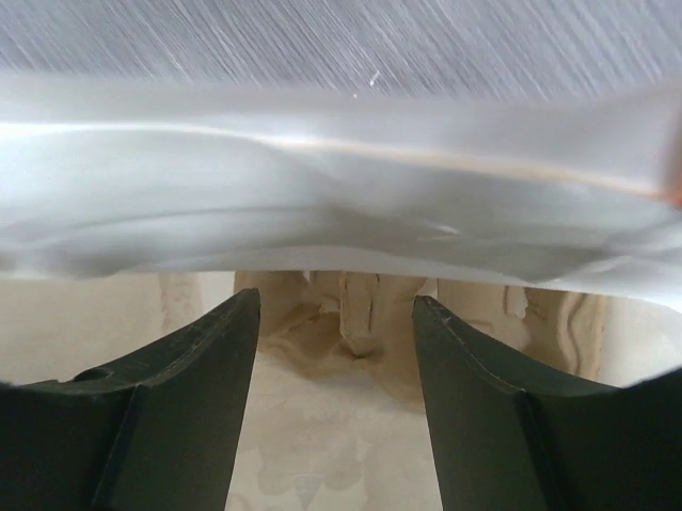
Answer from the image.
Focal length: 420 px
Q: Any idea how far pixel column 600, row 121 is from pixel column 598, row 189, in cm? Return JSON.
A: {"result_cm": 4.8}
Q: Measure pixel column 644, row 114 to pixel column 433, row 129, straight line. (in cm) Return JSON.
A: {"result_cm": 14.9}
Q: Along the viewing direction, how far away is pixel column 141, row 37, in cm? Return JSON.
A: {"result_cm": 28.1}
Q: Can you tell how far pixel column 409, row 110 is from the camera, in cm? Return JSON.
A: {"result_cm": 28.7}
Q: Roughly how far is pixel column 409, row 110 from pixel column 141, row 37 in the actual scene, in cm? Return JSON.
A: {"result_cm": 18.9}
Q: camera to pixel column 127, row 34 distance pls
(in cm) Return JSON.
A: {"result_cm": 28.1}
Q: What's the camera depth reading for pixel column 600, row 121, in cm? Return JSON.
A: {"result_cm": 28.9}
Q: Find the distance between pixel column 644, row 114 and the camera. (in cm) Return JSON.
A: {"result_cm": 28.9}
